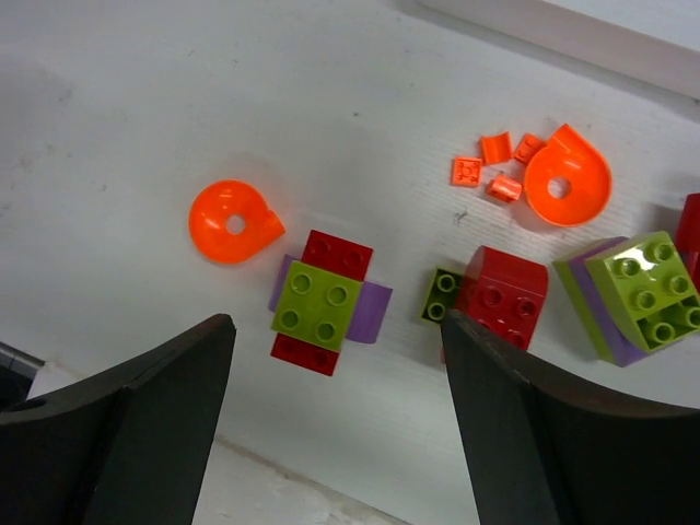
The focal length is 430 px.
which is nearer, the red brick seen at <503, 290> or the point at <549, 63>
The red brick seen at <503, 290>.
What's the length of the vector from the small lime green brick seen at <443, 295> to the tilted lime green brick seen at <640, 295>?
Approx. 92 millimeters.
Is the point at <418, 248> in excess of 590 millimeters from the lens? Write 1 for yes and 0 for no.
0
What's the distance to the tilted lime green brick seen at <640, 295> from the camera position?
Approx. 190 millimeters.
